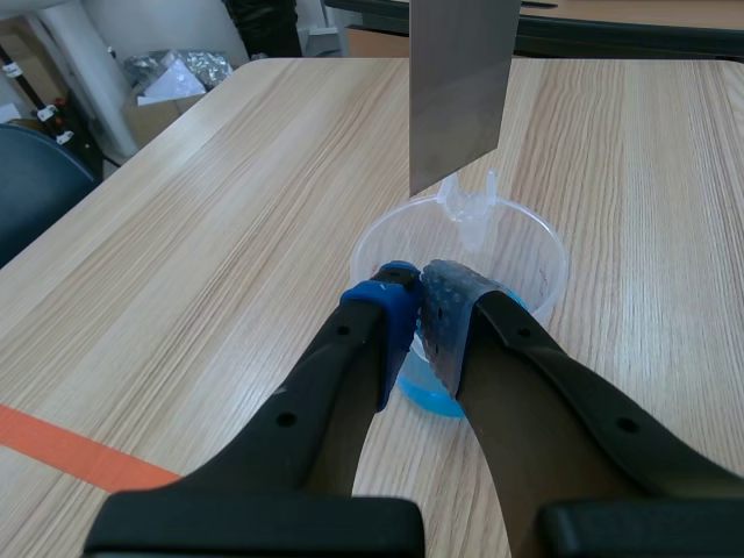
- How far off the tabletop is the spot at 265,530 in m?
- About 0.182 m
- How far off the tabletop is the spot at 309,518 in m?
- About 0.181 m
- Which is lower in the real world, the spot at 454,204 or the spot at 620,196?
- The spot at 620,196
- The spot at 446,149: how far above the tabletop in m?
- About 0.144 m
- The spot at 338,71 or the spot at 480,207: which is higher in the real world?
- The spot at 480,207
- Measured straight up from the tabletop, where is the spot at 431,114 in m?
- About 0.160 m
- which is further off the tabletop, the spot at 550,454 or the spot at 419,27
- The spot at 419,27
